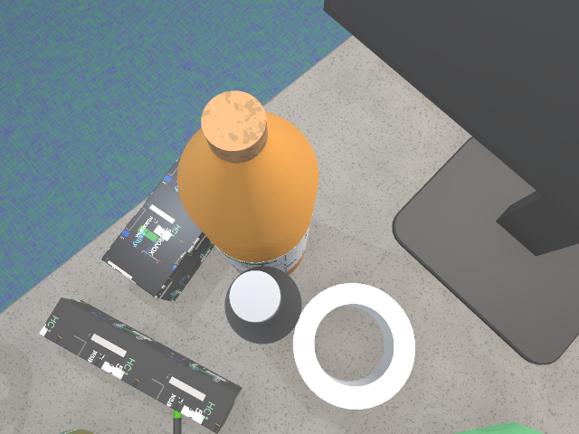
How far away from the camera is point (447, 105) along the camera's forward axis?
0.408 meters

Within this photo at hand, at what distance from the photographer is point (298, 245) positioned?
1.210 ft

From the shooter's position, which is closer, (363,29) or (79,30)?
(363,29)

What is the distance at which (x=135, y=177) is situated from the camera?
1.237 metres

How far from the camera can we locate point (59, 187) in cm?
123.0

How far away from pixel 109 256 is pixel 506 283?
0.402 meters

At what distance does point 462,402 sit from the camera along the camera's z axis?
48.1 cm

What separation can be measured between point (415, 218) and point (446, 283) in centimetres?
7.6

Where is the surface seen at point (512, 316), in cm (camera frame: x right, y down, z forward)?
(23.2, 10.4, 49.2)

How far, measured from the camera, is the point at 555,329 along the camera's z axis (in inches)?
19.24

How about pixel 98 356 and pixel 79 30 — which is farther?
pixel 79 30

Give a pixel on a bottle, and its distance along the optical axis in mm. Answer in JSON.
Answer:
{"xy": [250, 183], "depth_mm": 246}

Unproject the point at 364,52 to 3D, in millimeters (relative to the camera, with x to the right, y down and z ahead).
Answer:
(91, -199, 574)

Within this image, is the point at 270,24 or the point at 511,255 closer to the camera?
the point at 511,255

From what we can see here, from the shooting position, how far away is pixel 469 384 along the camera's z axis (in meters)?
0.485

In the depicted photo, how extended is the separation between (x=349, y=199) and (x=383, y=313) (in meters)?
0.138

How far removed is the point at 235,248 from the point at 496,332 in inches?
12.98

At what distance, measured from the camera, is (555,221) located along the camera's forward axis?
1.420ft
